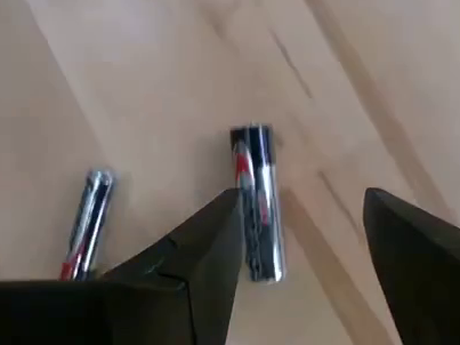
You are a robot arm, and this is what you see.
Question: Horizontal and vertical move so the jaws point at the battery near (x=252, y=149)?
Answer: Left: 0.7 in; up: 0.4 in.

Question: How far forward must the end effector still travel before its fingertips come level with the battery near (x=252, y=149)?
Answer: 0.6 in.

